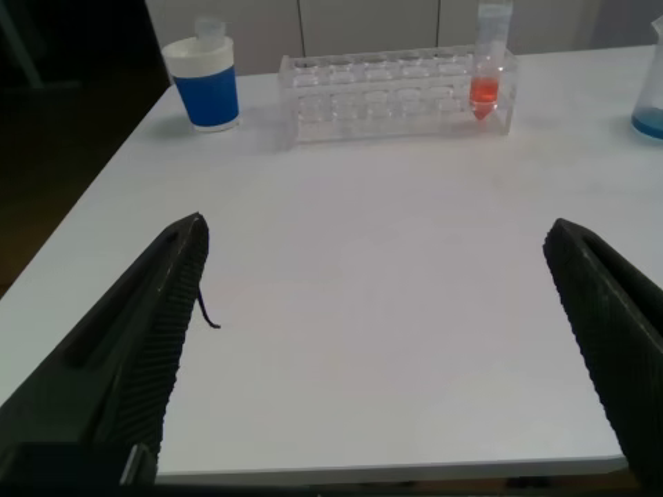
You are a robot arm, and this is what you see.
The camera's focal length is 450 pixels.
whether the spot at x=115, y=141 is farther from the viewer than the spot at x=430, y=231 -> yes
Which is farther from the spot the photo was taken from, the spot at x=232, y=383 or the spot at x=232, y=247? -> The spot at x=232, y=247 is the farther one.
how far the spot at x=640, y=236 from the spot at x=232, y=247 -> My estimate is 31.5 cm.
How far away does the spot at x=275, y=373 sit from the point where this was shot? -> Close to 26.7 cm.
closest to cam between the spot at x=640, y=236 and the spot at x=542, y=407? -> Should be the spot at x=542, y=407.
Find the real distance, not the image one, between the spot at x=430, y=231 and the spot at x=275, y=373. -> About 16.9 cm, straight-line.
What is the Euclidean distance between the spot at x=542, y=407 and the spot at x=115, y=141? -> roughly 252.8 cm
